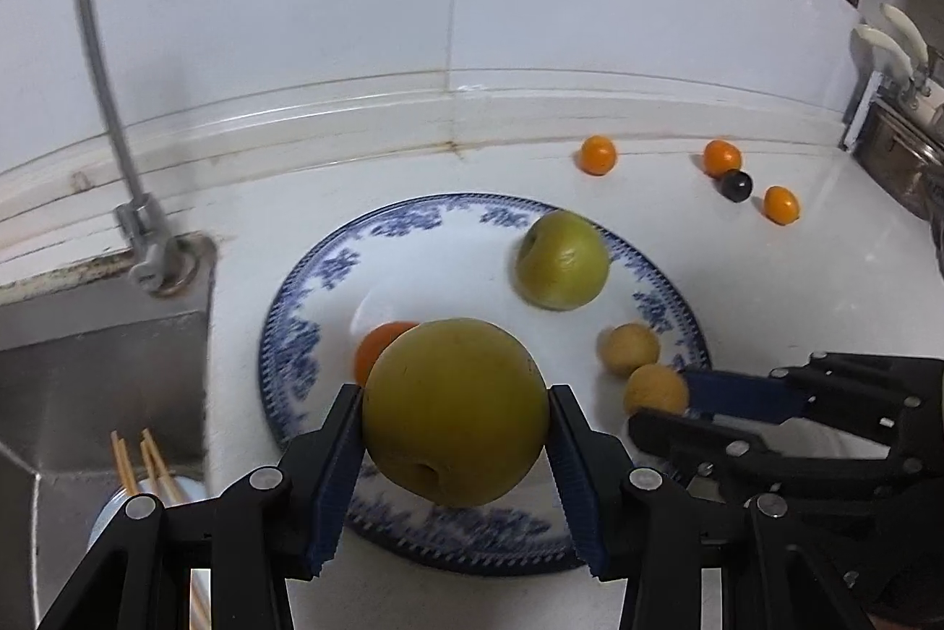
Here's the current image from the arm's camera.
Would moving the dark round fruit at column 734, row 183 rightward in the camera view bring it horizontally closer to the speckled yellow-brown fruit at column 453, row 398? no
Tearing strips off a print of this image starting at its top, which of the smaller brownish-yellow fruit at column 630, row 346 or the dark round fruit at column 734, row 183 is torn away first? the dark round fruit
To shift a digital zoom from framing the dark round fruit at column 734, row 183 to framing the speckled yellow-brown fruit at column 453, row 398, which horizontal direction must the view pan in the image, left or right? left
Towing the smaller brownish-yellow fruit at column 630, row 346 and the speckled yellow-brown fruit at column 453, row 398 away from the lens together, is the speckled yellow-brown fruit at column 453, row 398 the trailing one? yes
